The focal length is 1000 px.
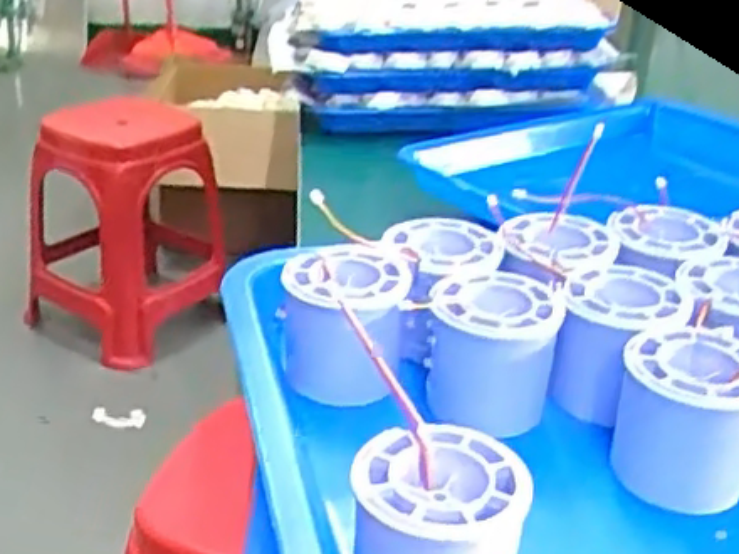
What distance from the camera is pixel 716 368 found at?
398 millimetres

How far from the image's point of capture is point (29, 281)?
202.8cm

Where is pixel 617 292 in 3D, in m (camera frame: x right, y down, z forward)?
(0.107, 0.007, 0.439)

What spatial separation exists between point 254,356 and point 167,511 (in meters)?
0.60

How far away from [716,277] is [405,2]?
0.81 metres

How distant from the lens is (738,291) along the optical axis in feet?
1.47

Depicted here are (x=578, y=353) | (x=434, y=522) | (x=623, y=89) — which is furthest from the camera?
(x=623, y=89)

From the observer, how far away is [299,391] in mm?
455

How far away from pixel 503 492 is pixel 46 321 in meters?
1.86

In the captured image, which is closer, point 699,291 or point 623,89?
point 699,291

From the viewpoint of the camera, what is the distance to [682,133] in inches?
39.97

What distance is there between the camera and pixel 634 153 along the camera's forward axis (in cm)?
102.1

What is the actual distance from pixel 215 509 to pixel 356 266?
546 millimetres

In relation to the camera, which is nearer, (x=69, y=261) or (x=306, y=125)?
(x=306, y=125)

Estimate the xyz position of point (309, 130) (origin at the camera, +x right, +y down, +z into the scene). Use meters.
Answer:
(-0.068, -0.167, 1.135)

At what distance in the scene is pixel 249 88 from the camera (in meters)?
2.50

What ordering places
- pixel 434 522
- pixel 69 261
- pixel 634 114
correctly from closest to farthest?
pixel 434 522 < pixel 634 114 < pixel 69 261

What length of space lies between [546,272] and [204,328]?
1.91 metres

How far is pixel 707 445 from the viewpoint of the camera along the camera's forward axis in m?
0.37

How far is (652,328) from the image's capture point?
0.41 metres

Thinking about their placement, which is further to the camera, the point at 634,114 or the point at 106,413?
the point at 106,413

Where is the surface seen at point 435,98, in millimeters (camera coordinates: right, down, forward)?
(71, -192, 1084)

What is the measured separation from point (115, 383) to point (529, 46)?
117.7 cm
